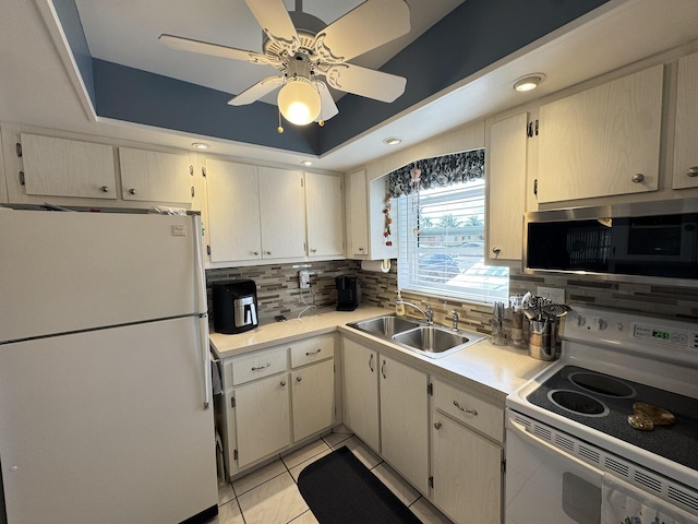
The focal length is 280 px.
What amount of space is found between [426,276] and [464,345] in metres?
0.75

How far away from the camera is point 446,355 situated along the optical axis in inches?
60.7

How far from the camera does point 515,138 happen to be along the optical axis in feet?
4.65

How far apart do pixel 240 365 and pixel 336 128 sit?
5.72 ft

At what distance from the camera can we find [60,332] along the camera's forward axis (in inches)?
47.2

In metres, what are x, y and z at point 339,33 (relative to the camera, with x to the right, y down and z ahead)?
(-0.03, -0.72, 0.90)

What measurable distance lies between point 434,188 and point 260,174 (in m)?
1.33

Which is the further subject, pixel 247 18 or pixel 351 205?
pixel 351 205

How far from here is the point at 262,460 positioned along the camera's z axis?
1904 millimetres

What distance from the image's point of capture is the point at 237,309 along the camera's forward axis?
2004mm

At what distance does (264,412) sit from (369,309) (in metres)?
1.20

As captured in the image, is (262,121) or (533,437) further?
(262,121)

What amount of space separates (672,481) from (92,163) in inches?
107

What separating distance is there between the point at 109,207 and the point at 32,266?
2.27 feet

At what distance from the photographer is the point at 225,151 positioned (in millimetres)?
1982

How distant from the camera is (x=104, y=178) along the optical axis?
1655 mm

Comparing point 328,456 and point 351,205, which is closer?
point 328,456

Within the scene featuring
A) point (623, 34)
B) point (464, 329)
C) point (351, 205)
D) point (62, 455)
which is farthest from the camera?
point (351, 205)

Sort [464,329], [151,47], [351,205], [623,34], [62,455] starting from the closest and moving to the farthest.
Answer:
[623,34] < [62,455] < [151,47] < [464,329] < [351,205]

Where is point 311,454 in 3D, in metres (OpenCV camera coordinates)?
(-0.27, 1.38, 2.05)

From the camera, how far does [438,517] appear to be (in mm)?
1544

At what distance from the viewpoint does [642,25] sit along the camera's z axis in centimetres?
89

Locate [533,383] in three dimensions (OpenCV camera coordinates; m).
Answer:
(0.78, 0.51, 1.20)
